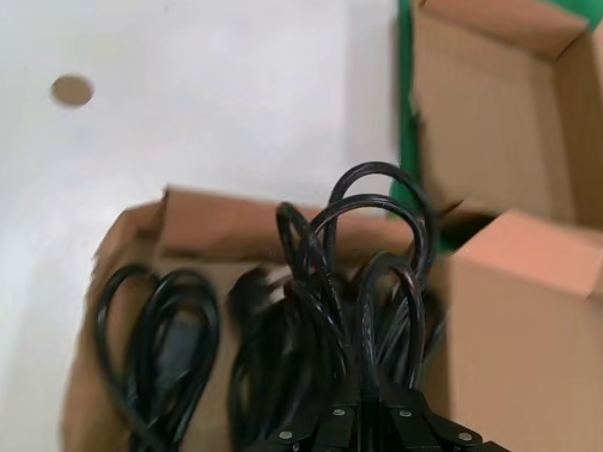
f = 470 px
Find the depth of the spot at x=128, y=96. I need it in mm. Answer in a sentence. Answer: The camera's distance to the spot at x=128, y=96 comes out to 354 millimeters.
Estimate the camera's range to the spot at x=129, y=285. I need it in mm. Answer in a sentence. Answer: The distance between the lens and the spot at x=129, y=285 is 290 millimeters.
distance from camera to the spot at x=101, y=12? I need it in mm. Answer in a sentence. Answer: Seen from the camera, the spot at x=101, y=12 lies at a depth of 369 millimeters.
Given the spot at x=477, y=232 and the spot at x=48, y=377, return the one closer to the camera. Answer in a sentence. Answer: Between the spot at x=477, y=232 and the spot at x=48, y=377, the one that comes first in depth is the spot at x=48, y=377.
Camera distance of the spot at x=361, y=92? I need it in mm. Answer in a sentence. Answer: The spot at x=361, y=92 is at a depth of 416 millimeters.
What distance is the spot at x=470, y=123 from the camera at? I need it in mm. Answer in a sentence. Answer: The range from the camera to the spot at x=470, y=123 is 433 millimeters.
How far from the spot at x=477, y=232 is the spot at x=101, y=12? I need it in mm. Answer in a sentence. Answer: The vector from the spot at x=101, y=12 to the spot at x=477, y=232 has a length of 344 millimeters.
